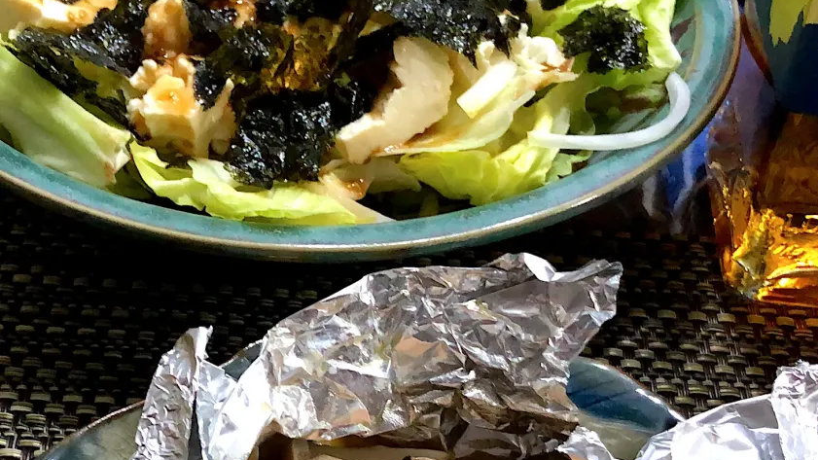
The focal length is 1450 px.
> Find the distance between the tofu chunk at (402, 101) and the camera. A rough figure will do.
0.46 m.
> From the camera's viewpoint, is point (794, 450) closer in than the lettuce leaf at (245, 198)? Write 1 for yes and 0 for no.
1
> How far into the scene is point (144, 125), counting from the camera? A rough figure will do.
0.44 m.
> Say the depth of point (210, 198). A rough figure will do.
0.43 m.
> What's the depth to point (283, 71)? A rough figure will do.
0.45 m.
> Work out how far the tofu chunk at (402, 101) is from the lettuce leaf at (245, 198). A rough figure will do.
0.06 m.
